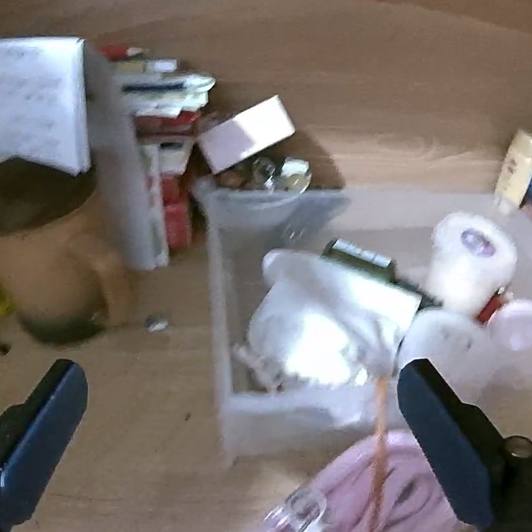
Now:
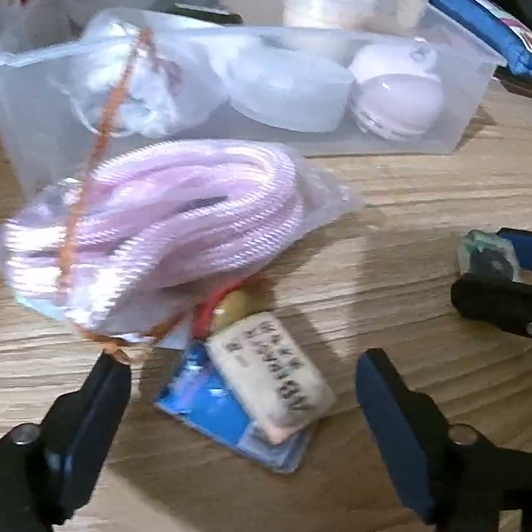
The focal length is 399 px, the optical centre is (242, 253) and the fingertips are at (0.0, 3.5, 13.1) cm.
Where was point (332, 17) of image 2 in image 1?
[480, 278]
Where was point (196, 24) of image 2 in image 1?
[365, 285]
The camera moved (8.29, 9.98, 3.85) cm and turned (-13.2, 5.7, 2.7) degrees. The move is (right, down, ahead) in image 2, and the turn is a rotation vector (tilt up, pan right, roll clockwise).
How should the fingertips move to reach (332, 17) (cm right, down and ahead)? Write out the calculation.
Same point in image 1: (480, 278)
Lens distortion: too large to triangulate
Estimated depth ≈ 20.3 cm
Right of the camera ≈ 5.3 cm
Down from the camera ≈ -14.1 cm
From the fingertips = (right, down, depth) - fingertips = (5.3, -14.1, 20.3) - (0.0, 3.5, 13.1) = (5.3, -17.6, 7.2) cm
If I closed now, would that point be between the fingertips? no
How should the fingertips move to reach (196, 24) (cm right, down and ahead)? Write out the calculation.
Same point in image 1: (365, 285)
Lens distortion: too large to triangulate
Estimated depth ≈ 21.6 cm
Right of the camera ≈ -2.9 cm
Down from the camera ≈ -14.1 cm
From the fingertips = (right, down, depth) - fingertips = (-2.9, -14.1, 21.6) - (0.0, 3.5, 13.1) = (-2.9, -17.6, 8.5) cm
If I closed now, would that point be between the fingertips? no
